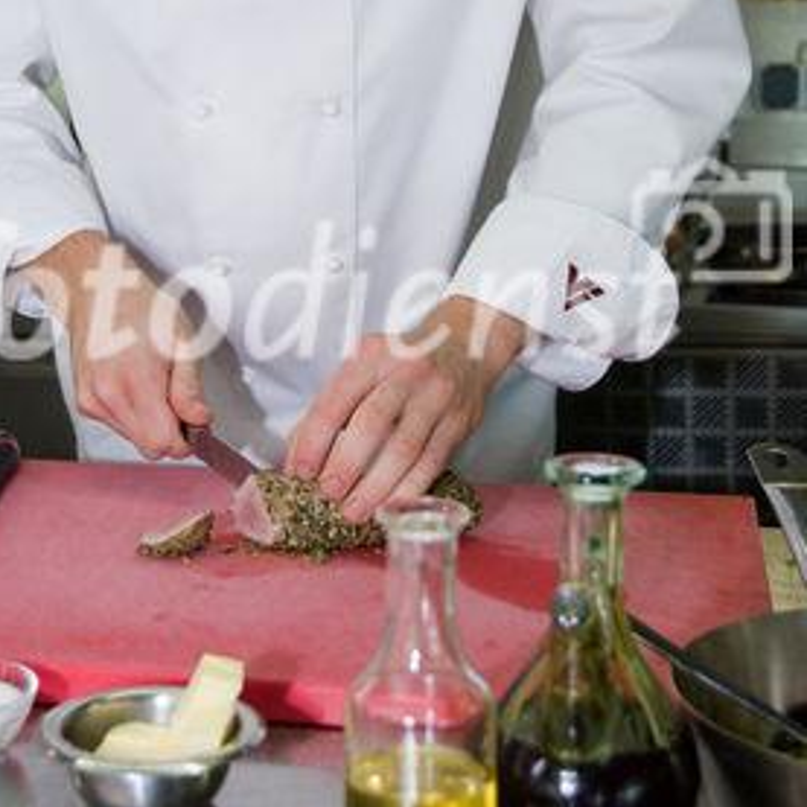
<question>hey which is further back, the spot at pixel (304, 85) or the small metal bowl at (141, 782)
1. the spot at pixel (304, 85)
2. the small metal bowl at (141, 782)</question>
<answer>1.</answer>
<question>What's the distance to the olive oil bottle at (423, 761) from the camera position?
1. 488.2 centimeters
2. 104.2 centimeters
3. 174.3 centimeters
4. 291.7 centimeters</question>
<answer>2.</answer>
<question>From where the camera stands, is the spot at pixel (458, 120) or the spot at pixel (426, 691) closer?
1. the spot at pixel (426, 691)
2. the spot at pixel (458, 120)</question>
<answer>1.</answer>
<question>Does the camera see the spot at pixel (686, 581) at a greater distance than the bottle of dark vinegar at (592, 741)?
1. No
2. Yes</question>
<answer>2.</answer>
<question>What's the 3D distance the small metal bowl at (141, 782) to the bottle of dark vinegar at (592, 741)?
1. 36.4 centimeters
2. 11.4 centimeters
3. 65.0 centimeters
4. 20.4 centimeters</question>
<answer>4.</answer>
